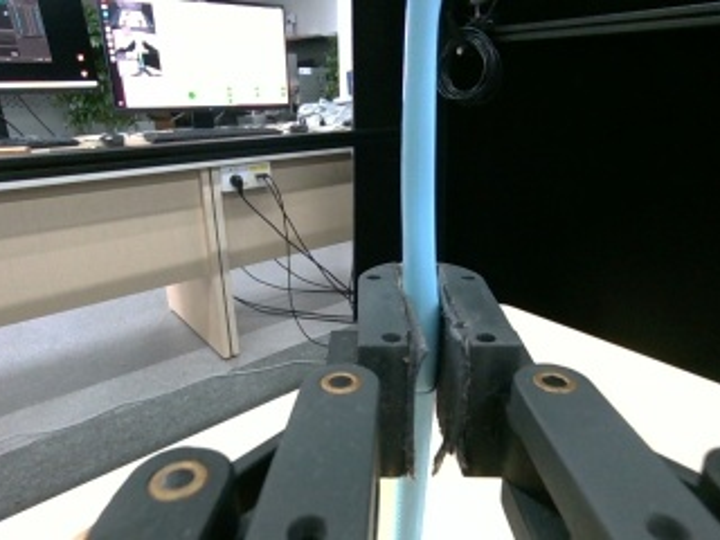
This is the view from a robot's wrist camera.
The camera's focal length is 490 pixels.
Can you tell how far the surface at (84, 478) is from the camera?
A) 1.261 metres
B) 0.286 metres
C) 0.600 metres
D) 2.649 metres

A

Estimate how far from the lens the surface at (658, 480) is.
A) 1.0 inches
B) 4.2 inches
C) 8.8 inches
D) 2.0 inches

D

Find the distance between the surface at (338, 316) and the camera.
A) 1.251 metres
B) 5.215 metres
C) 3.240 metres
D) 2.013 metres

D

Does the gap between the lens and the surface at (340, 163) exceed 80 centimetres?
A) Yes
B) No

A

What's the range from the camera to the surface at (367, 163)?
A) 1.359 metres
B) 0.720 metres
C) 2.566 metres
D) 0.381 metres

A

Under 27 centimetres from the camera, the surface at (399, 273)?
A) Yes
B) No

A

